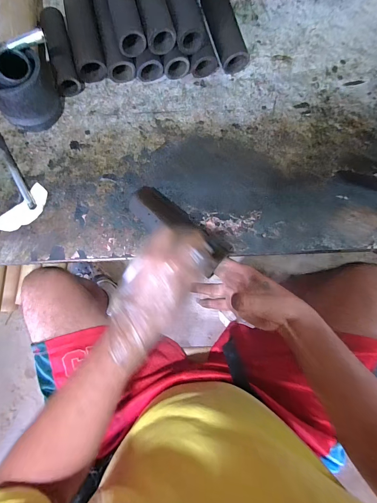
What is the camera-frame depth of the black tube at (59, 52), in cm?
51.7
